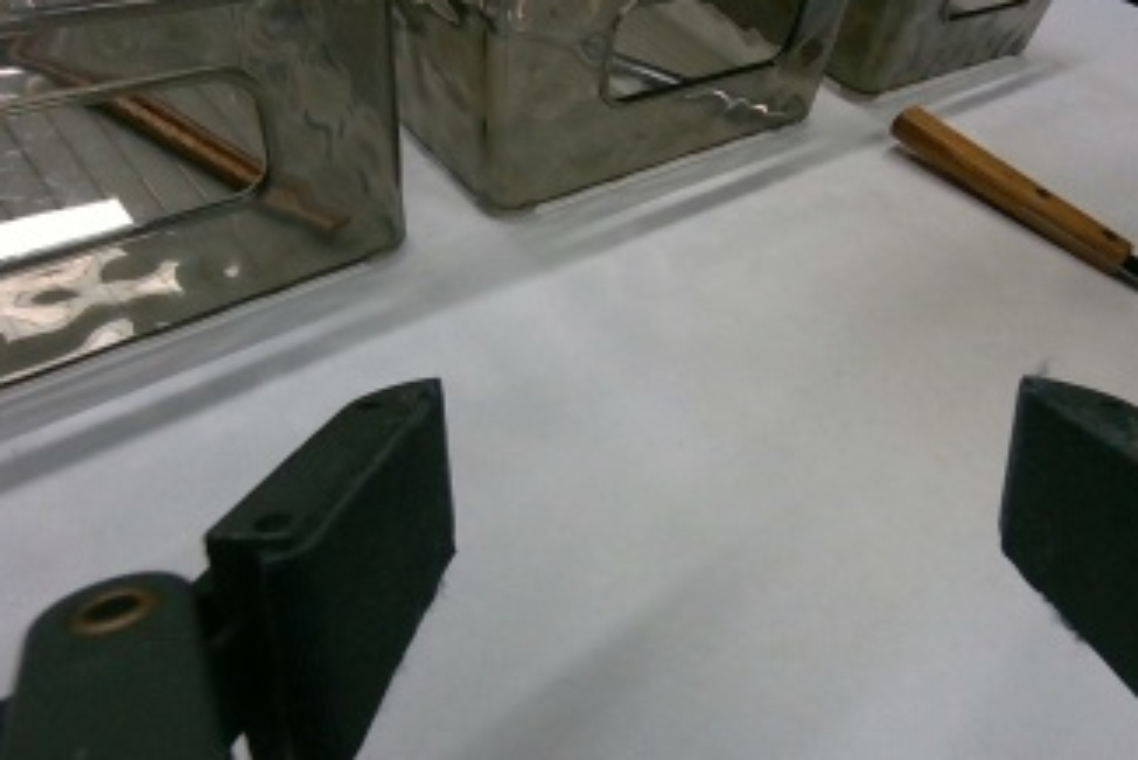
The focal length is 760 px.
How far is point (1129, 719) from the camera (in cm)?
15.5
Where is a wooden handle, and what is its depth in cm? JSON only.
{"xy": [943, 148], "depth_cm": 28.6}
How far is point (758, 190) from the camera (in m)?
0.265
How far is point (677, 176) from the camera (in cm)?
26.2
